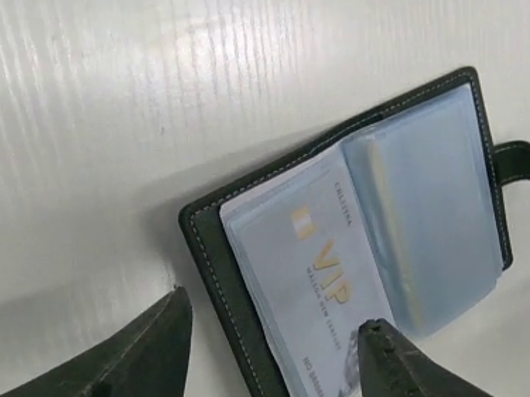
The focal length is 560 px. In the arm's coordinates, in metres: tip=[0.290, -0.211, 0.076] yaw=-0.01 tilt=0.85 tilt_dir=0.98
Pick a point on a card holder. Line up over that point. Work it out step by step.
Card holder: pixel (505, 163)
Where the gripper would land: (202, 290)
Gap right in the picture: about 0.159 m
Gap up in the picture: about 0.041 m
Picture right, in the arm's axes = (cos(yaw), sin(yaw)) = (cos(-0.01), sin(-0.01)) = (1.000, -0.010)
Picture up, in the arm's axes = (-sin(yaw), cos(yaw)) = (0.010, 1.000)
Move = gap right * picture right + gap up * picture up = 0.159 * (1.000, -0.010) + 0.041 * (0.010, 1.000) = (0.159, 0.039) m
Target = tip + move = (0.290, -0.211) + (0.159, 0.039) = (0.449, -0.172) m
Length of the move = sqrt(0.159^2 + 0.039^2) = 0.164 m
Lined up before the move (within 0.02 m)? 0.164 >= 0.02, so no
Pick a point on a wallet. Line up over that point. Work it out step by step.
Wallet: pixel (427, 170)
Where the gripper would land: (202, 290)
Gap right in the picture: about 0.102 m
Gap up in the picture: about 0.039 m
Picture right, in the arm's axes = (cos(yaw), sin(yaw)) = (cos(-0.01), sin(-0.01)) = (1.000, -0.010)
Picture up, in the arm's axes = (-sin(yaw), cos(yaw)) = (0.010, 1.000)
Move = gap right * picture right + gap up * picture up = 0.102 * (1.000, -0.010) + 0.039 * (0.010, 1.000) = (0.102, 0.038) m
Target = tip + move = (0.290, -0.211) + (0.102, 0.038) = (0.392, -0.173) m
Length of the move = sqrt(0.102^2 + 0.038^2) = 0.109 m
Lined up before the move (within 0.02 m)? 0.109 >= 0.02, so no
